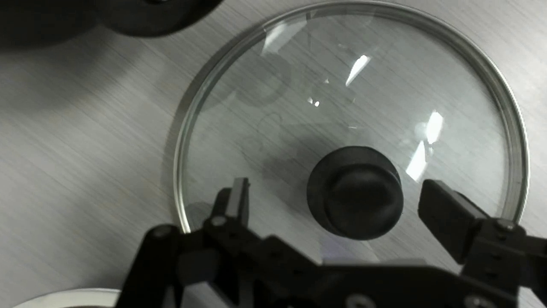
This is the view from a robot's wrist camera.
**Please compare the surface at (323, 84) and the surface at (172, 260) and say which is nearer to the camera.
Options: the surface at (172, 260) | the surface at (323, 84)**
the surface at (172, 260)

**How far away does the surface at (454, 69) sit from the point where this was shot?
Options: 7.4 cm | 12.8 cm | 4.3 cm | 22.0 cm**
22.0 cm

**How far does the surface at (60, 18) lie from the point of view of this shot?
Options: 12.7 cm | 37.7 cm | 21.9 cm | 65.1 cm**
21.9 cm

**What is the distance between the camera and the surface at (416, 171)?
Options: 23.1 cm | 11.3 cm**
23.1 cm

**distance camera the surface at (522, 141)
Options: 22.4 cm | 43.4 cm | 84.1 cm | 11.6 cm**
22.4 cm

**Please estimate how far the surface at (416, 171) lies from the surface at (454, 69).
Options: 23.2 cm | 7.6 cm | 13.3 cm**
7.6 cm

